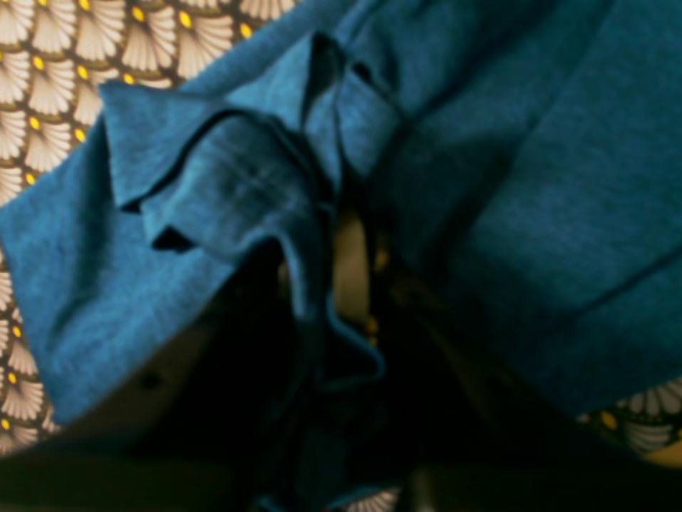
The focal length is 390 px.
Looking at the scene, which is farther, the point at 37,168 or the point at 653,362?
the point at 37,168

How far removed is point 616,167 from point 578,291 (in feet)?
0.14

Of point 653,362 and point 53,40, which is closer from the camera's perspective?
point 653,362

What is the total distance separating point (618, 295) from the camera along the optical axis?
130 millimetres

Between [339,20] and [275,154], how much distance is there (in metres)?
0.07

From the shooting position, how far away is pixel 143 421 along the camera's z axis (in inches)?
2.14

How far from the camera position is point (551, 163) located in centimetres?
12.9

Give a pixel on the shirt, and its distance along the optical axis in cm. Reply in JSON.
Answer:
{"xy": [234, 184], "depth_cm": 10.7}

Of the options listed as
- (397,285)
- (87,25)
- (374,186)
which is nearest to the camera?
(397,285)

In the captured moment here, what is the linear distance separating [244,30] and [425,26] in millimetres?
74

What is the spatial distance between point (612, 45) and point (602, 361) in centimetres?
10.3

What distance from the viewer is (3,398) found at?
0.691ft

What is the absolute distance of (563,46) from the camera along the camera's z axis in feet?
0.41

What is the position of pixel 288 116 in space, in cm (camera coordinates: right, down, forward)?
(-1.6, -4.1, 11.3)

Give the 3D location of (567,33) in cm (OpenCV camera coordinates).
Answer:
(7.2, -7.0, 12.4)

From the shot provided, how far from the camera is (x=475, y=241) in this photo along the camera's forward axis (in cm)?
13.2

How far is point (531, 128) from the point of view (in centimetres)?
13.1

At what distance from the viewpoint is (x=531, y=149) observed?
0.431 ft
